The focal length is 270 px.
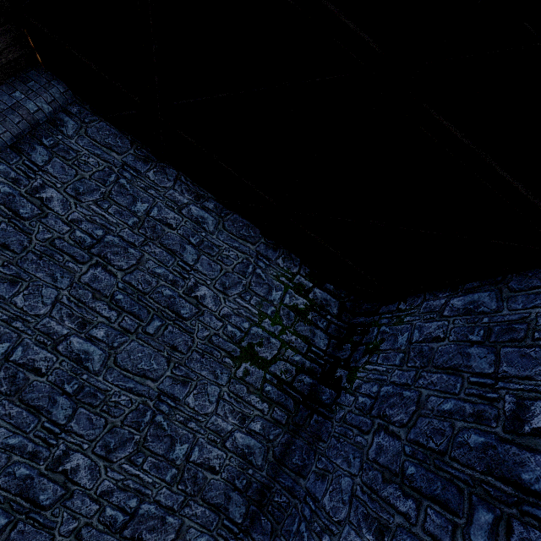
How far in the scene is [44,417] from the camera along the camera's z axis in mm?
4461

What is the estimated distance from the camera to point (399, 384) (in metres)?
4.21

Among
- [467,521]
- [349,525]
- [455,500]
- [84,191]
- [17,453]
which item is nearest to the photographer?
[467,521]

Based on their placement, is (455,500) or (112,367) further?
(112,367)

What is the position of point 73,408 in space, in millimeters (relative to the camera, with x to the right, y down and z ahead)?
(-3349, 2355, 4609)

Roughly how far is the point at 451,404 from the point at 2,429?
6.57 meters

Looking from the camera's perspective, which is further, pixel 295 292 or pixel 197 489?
pixel 295 292

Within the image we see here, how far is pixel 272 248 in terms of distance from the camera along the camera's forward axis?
652 centimetres

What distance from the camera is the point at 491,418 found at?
2850 millimetres

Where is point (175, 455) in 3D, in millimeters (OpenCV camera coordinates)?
(-1718, 3337, 4887)

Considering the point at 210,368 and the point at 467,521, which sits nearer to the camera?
the point at 467,521

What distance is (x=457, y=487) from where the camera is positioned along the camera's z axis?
8.97ft

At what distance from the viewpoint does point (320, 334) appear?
6.32 metres

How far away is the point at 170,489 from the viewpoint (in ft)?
15.6

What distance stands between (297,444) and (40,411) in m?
4.53

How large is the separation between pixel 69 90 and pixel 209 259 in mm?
4617

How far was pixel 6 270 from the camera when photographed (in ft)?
15.7

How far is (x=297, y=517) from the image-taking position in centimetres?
432

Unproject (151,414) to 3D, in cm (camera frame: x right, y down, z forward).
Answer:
(-216, 263, 493)

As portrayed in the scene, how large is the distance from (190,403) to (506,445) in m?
4.66

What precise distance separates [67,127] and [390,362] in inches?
314

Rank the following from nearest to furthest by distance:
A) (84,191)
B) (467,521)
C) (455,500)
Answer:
1. (467,521)
2. (455,500)
3. (84,191)

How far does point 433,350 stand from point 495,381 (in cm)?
102
